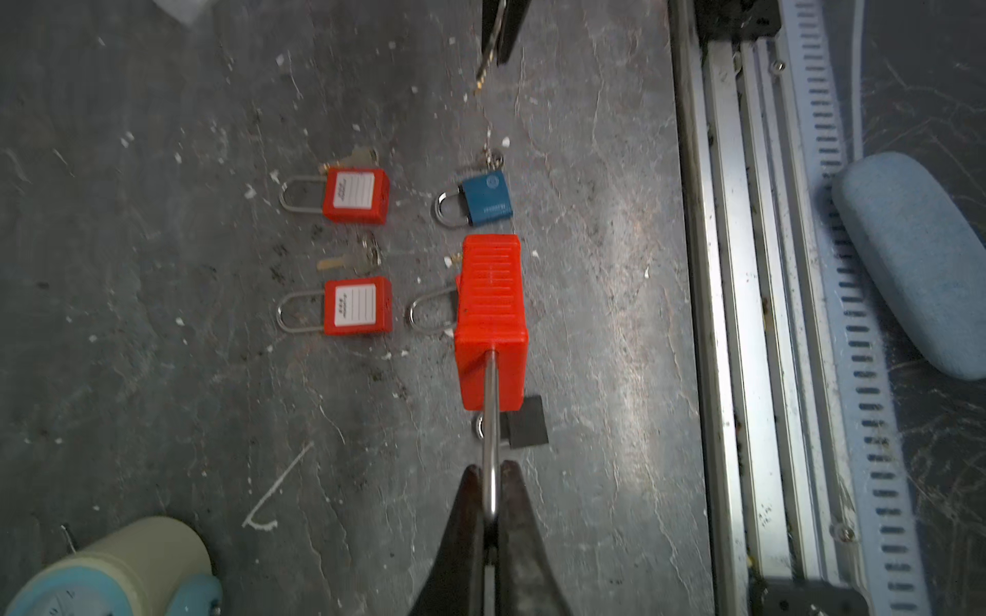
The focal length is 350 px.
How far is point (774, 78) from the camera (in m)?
0.309
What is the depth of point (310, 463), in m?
0.255
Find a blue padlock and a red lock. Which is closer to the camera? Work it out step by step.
Blue padlock: pixel (484, 189), depth ≈ 28.0 cm
Red lock: pixel (491, 328), depth ≈ 9.3 cm
Comparison: 9.3 < 28.0
Closer to the camera: red lock
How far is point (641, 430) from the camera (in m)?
0.257
